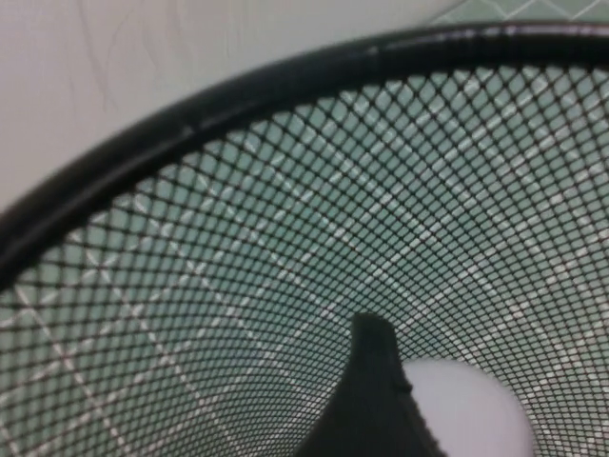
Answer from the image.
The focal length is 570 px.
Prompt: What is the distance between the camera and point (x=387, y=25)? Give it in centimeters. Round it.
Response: 51 centimeters.

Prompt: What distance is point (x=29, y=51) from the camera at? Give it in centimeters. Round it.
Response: 32 centimeters.

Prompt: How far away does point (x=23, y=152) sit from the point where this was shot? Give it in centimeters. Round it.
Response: 35 centimeters.

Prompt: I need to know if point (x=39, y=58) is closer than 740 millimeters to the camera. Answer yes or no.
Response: Yes.

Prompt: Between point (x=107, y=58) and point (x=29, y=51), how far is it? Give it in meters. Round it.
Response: 0.04 meters.

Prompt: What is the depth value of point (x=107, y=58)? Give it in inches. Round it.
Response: 14 inches.

